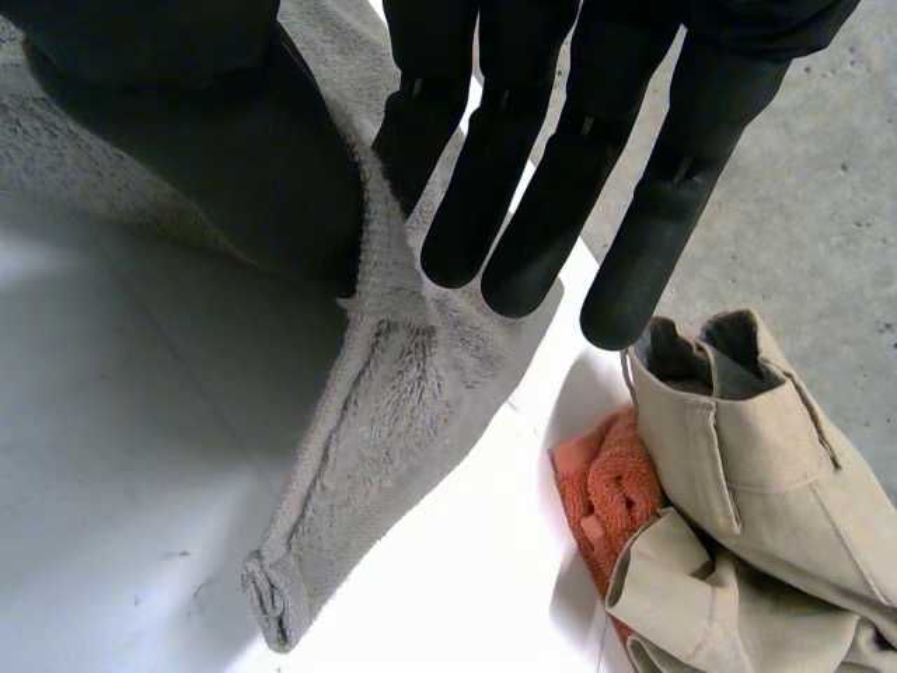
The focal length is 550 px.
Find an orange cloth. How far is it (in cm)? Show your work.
Location: (610, 491)
Edge pixels: (567, 518), (661, 485)
Apparent size = √((661 - 567)² + (518 - 485)²) = 100 px
Physical size ≈ 5.2 cm
Depth = focal length · physical size / apparent size = 550 · 5.2 / 100 = 28.6 cm
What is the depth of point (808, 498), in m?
0.202
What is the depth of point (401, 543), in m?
0.195
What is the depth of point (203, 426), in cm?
15.9
